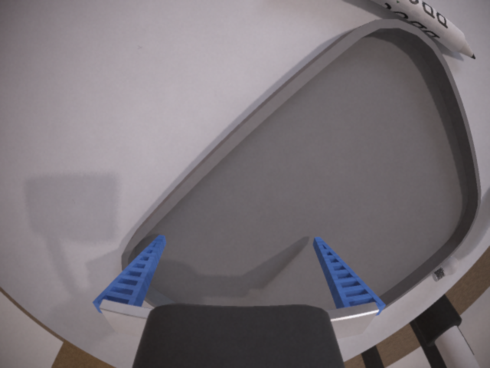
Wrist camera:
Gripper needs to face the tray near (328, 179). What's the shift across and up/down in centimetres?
Jog 5.5 centimetres right and 4.1 centimetres up.
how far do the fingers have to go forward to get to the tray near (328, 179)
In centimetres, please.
Still 0.7 centimetres.
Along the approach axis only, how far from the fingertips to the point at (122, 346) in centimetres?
It's 1.4 centimetres.
